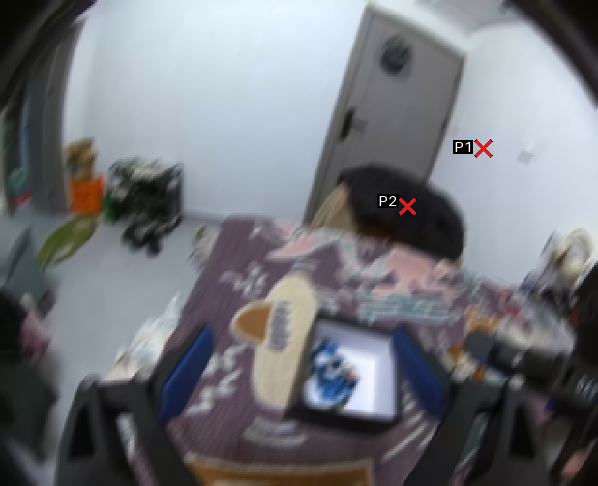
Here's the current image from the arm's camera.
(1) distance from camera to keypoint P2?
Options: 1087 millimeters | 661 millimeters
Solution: 661 millimeters
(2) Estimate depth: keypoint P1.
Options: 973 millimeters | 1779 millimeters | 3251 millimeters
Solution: 973 millimeters
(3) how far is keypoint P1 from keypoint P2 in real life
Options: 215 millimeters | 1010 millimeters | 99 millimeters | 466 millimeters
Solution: 1010 millimeters
